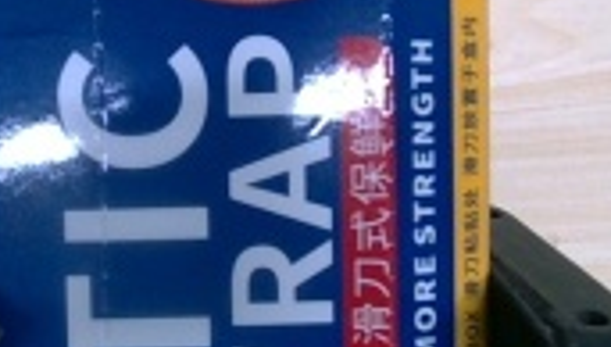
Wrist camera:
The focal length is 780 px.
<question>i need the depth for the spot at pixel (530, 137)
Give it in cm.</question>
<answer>Around 36.1 centimeters.</answer>
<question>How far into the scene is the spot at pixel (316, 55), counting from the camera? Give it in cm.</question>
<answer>Around 8.3 centimeters.</answer>
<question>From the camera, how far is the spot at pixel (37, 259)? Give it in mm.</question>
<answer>Around 76 millimeters.</answer>
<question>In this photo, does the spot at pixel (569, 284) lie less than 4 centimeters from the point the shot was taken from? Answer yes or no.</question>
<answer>No.</answer>
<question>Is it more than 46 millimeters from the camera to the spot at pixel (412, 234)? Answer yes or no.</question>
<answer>Yes.</answer>
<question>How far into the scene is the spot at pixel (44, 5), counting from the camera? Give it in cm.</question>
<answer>Around 7.6 centimeters.</answer>
